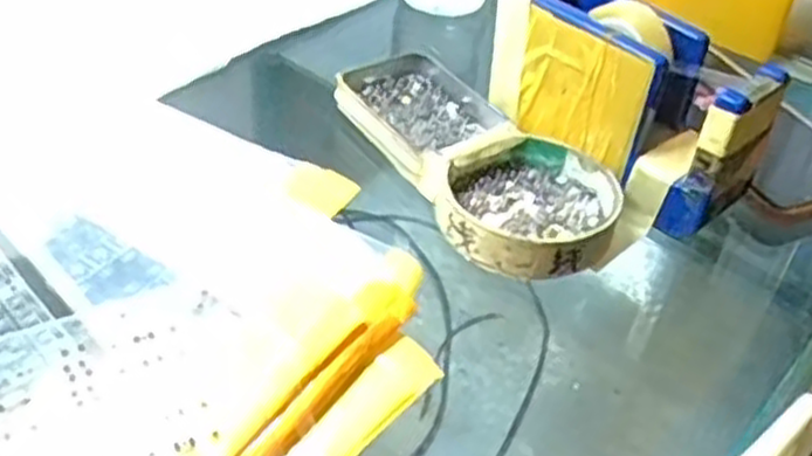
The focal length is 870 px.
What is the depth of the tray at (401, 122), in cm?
46.6
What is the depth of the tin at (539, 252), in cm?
41.3
